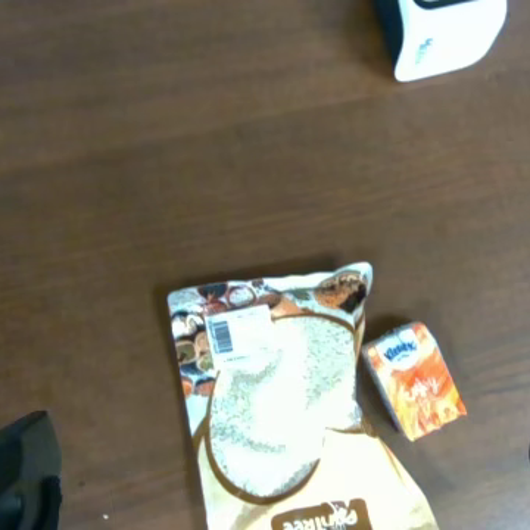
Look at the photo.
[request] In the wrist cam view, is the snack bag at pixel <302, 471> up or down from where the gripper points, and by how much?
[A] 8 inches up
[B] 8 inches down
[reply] B
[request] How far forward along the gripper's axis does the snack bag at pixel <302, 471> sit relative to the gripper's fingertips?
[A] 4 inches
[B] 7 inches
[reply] B
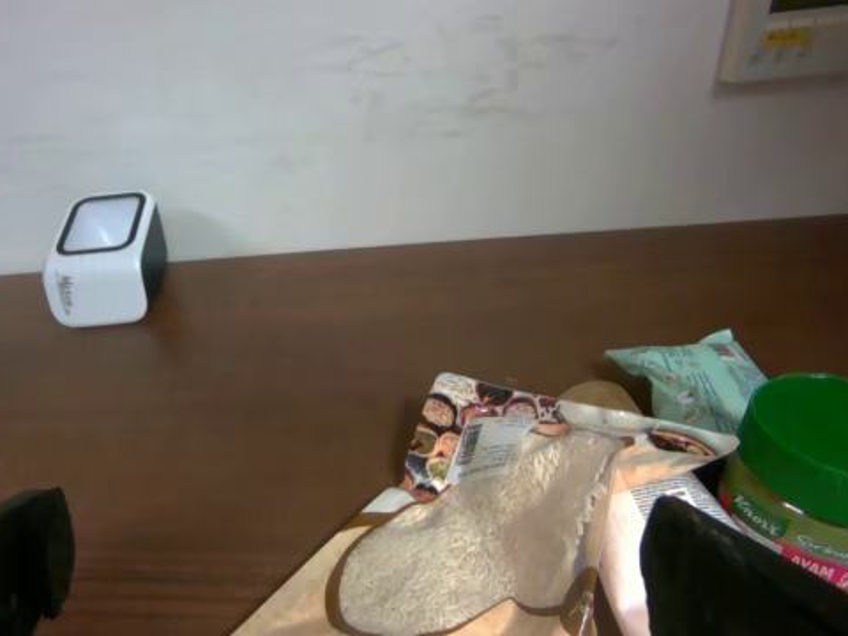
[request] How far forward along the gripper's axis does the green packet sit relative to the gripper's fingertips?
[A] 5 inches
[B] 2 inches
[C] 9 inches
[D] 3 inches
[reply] C
